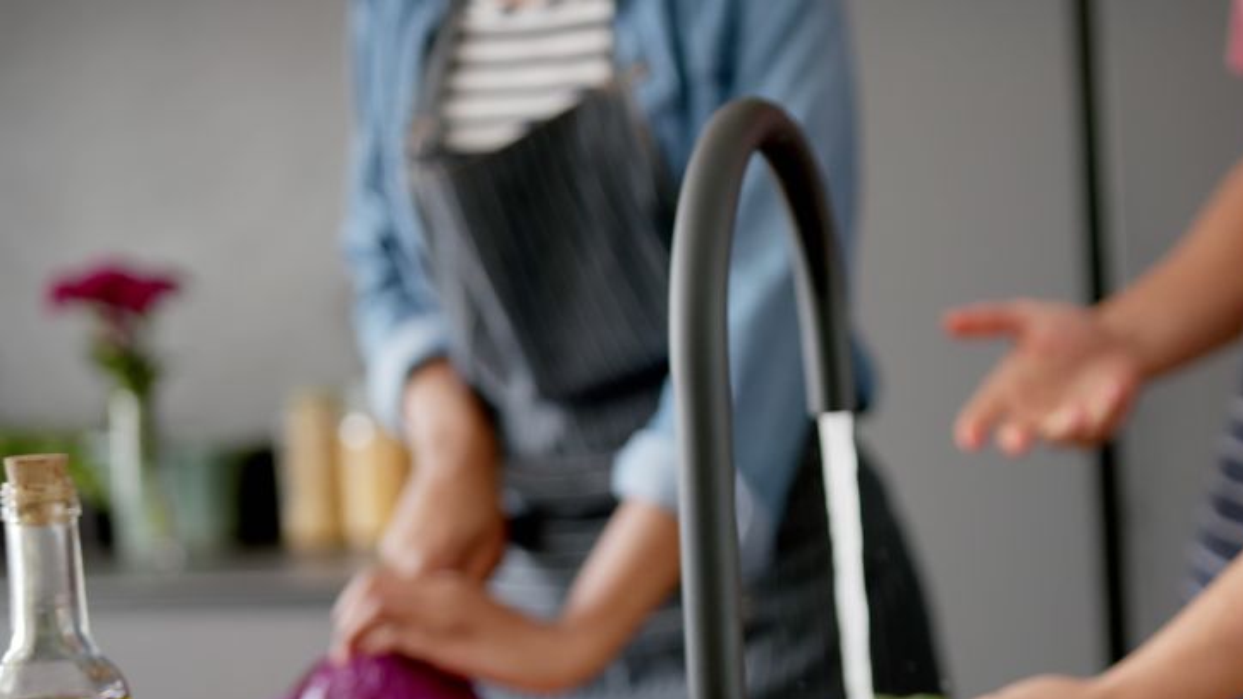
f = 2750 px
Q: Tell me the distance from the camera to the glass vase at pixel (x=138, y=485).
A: About 3.06 meters.
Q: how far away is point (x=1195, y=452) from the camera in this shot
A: About 2.62 meters.
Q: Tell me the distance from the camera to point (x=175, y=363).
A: About 3.29 meters.
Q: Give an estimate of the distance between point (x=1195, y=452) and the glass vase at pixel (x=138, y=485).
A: About 1.22 meters.
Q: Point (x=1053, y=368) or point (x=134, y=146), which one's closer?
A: Point (x=1053, y=368).
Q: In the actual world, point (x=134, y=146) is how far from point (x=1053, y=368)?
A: About 1.93 meters.
